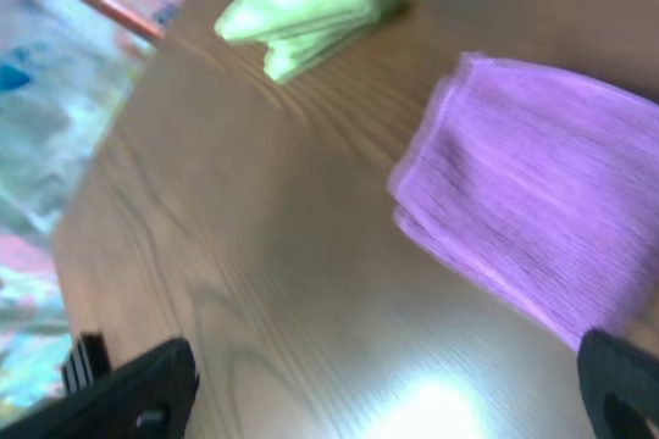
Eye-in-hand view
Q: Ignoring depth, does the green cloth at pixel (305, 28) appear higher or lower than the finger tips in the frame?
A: Higher.
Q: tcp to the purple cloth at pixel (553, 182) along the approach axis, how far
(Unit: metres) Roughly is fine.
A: 0.12 m.
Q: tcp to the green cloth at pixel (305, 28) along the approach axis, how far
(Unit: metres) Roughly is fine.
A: 0.35 m.
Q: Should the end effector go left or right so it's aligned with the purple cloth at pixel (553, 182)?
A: Right.
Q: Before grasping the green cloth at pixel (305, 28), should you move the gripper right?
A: No.
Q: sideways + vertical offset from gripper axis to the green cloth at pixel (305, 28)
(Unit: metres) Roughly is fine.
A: Left: 0.07 m / up: 0.08 m.
